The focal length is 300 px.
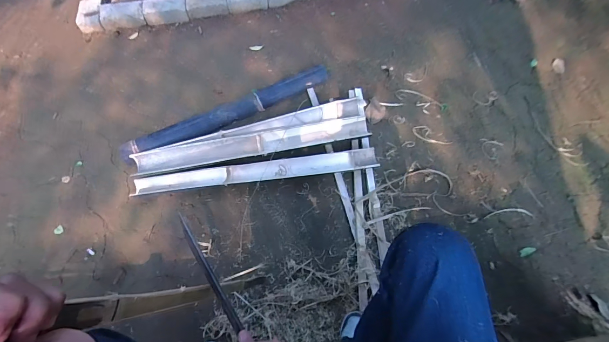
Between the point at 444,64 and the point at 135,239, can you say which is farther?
the point at 444,64

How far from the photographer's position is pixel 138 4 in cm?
158.3

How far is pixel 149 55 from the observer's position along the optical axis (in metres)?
1.52

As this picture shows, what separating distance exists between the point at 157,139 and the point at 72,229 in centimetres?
43.8

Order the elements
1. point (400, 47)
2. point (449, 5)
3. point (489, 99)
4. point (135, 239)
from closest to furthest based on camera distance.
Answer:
1. point (135, 239)
2. point (489, 99)
3. point (400, 47)
4. point (449, 5)

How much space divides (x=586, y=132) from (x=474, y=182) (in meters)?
0.61

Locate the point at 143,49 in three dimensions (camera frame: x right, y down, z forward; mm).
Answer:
(-821, -617, 1548)

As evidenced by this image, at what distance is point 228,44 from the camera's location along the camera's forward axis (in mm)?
1540

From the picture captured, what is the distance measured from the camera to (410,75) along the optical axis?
1427 millimetres

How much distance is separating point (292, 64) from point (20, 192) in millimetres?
1246

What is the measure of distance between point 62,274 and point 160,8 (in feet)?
4.43

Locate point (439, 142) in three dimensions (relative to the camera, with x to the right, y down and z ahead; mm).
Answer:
(550, -118, 1236)

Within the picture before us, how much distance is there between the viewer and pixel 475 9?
5.513 ft

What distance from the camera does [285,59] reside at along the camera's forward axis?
4.934 ft

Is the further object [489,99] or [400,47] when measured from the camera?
[400,47]

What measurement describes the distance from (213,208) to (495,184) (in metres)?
1.06

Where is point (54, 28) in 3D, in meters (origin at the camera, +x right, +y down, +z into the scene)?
(-1.310, -0.747, 1.591)

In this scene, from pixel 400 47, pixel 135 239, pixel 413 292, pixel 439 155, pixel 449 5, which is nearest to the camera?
pixel 413 292

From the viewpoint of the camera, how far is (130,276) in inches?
39.36

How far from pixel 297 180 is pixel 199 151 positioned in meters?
0.40

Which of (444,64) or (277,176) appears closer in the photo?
(277,176)

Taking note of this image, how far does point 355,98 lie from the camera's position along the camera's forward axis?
128.1cm

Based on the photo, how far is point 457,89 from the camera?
1394 millimetres
